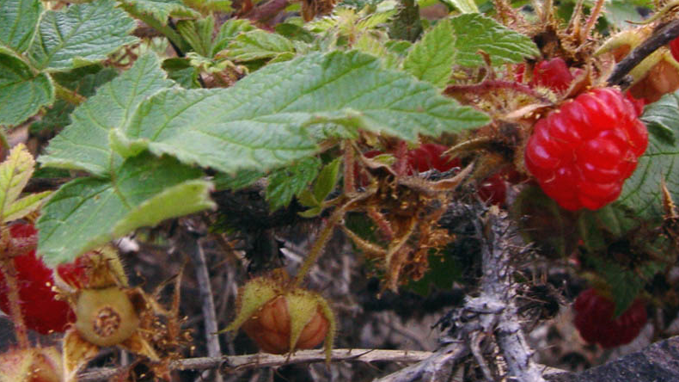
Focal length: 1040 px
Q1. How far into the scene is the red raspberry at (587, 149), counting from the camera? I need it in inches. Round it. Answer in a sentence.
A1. The estimated depth of the red raspberry at (587, 149) from the camera is 5 in.

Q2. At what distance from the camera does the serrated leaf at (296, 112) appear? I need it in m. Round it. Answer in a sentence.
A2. In this image, the depth of the serrated leaf at (296, 112) is roughly 0.12 m.

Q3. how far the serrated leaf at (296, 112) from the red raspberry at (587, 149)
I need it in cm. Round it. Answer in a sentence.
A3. From the serrated leaf at (296, 112) to the red raspberry at (587, 149) it is 4 cm.

